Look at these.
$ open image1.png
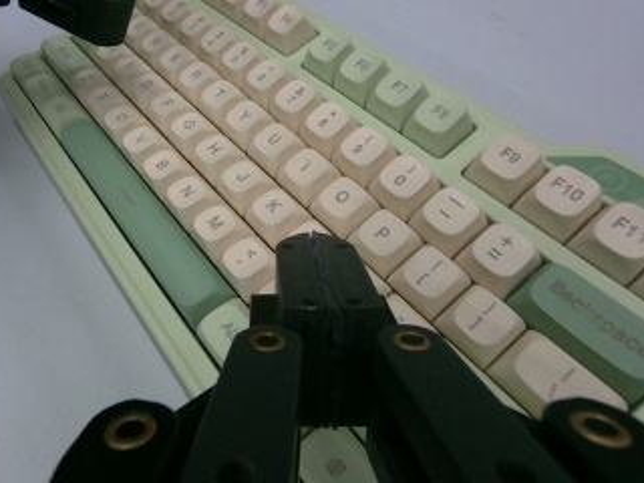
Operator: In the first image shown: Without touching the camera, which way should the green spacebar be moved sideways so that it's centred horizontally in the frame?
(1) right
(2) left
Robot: 1
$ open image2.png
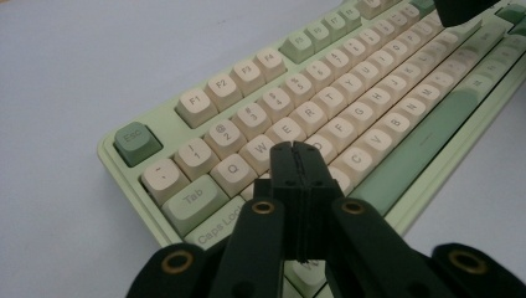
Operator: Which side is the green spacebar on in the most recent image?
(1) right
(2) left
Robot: 1
